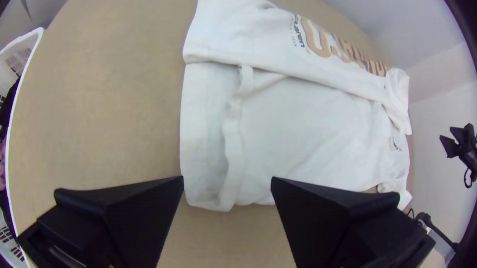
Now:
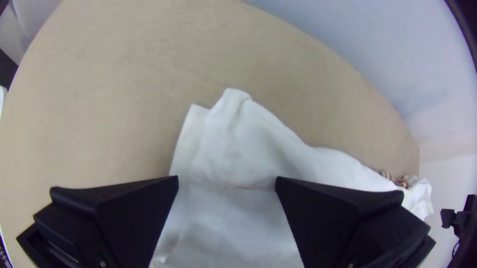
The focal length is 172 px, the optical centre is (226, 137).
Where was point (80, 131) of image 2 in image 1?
[135, 5]
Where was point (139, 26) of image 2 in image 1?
out of view
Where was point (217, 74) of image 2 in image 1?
out of view
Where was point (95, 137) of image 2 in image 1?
[146, 5]
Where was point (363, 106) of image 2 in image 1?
[311, 6]
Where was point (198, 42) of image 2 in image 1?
out of view
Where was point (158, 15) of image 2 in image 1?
out of view
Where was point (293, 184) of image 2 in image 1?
on the gripper
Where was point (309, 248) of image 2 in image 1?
on the gripper
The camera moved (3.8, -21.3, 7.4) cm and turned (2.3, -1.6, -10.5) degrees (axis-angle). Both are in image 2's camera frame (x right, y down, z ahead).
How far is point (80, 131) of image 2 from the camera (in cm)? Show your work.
Same point in image 1: (135, 5)
Lens distortion: too large to triangulate
Estimated depth ~ 11.5 cm
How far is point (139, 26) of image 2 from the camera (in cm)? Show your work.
Same point in image 1: out of view, so can't triangulate
Estimated depth ~ 14.3 cm
